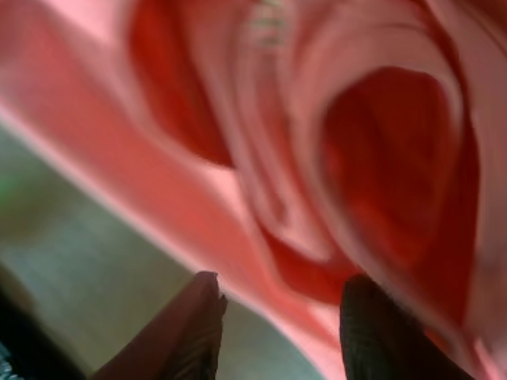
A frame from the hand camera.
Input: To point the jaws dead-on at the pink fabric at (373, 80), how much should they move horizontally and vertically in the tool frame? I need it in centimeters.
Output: right 2.3, up 3.8
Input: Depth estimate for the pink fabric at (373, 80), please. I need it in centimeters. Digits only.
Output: 10.8
